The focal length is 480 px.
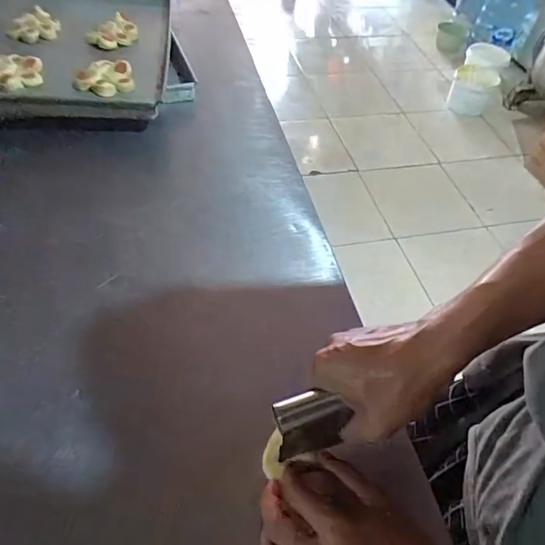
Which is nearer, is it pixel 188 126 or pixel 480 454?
pixel 480 454

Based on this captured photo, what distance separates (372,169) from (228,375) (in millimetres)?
1733

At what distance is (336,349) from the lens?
1.170ft

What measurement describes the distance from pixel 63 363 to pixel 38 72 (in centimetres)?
45.8

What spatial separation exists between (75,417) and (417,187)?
185.9 cm

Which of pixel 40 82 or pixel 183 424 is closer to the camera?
pixel 183 424

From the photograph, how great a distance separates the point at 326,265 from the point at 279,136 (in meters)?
0.27

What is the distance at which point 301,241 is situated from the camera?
600 mm

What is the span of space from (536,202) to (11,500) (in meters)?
2.22

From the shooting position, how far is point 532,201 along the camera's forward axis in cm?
207.3

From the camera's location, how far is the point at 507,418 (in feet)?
1.30

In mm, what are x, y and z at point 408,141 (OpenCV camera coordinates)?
(622, -602, 2199)

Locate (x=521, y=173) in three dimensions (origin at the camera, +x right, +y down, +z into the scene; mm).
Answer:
(1138, -453, 2186)

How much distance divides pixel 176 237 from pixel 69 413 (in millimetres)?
225

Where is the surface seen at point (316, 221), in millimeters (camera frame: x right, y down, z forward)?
(57, -66, 622)

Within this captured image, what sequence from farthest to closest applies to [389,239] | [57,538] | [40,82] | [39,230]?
[389,239]
[40,82]
[39,230]
[57,538]

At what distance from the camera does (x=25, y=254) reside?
0.51 metres

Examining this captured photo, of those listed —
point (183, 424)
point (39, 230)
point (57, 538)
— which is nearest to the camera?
point (57, 538)

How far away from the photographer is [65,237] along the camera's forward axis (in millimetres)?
532

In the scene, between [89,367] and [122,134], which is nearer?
[89,367]

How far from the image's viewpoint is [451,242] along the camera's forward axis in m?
1.88

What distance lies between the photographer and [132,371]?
1.553 ft

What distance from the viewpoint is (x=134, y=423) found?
17.79 inches
